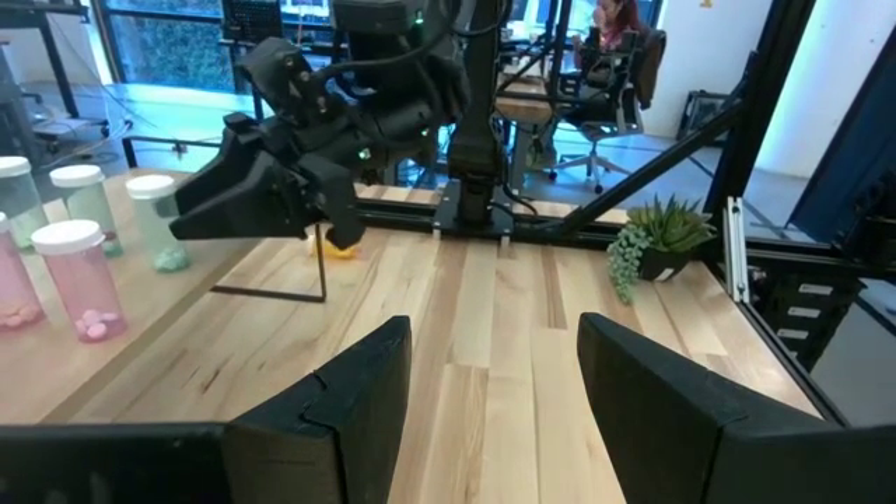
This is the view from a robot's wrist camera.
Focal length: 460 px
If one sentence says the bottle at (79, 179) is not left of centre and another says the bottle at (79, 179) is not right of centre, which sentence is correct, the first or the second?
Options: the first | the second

the second

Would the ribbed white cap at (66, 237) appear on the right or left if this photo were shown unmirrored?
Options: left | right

left

